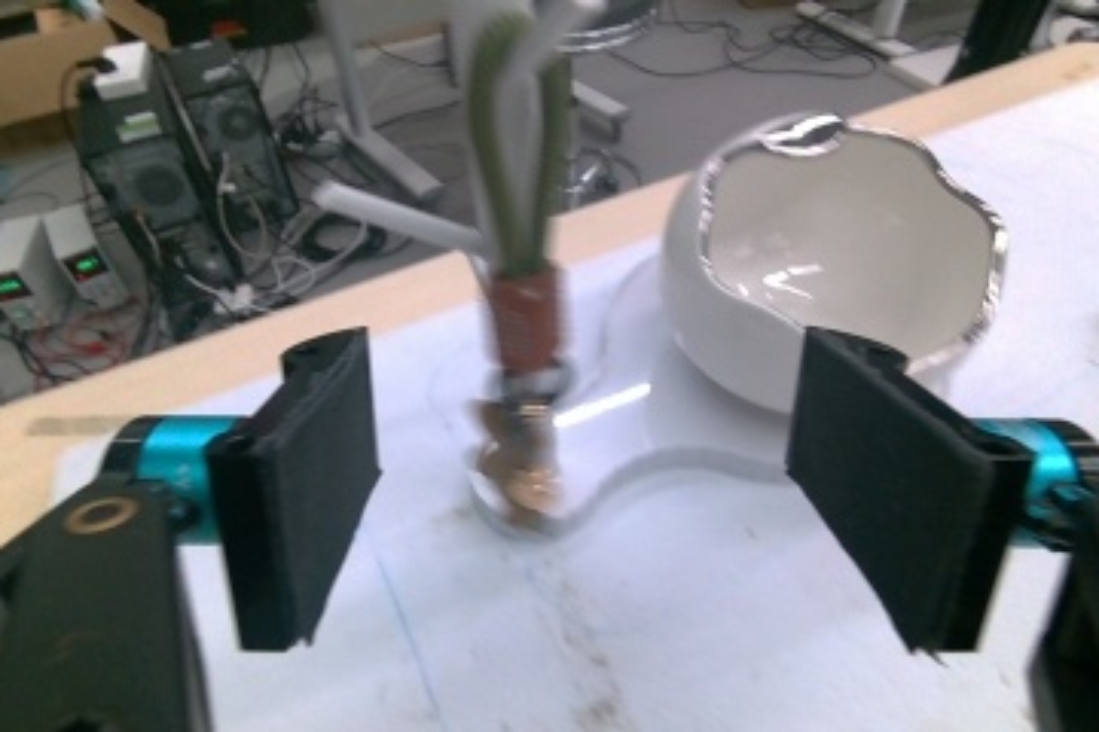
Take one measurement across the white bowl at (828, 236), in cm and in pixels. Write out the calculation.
Physical size ≈ 13.8 cm
Edge pixels: (666, 298), (986, 208)
Size in the image = √((986 − 666)² + (298 − 208)²) = 332 px
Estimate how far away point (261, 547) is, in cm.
7.4
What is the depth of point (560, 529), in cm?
27.9
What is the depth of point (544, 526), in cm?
27.7
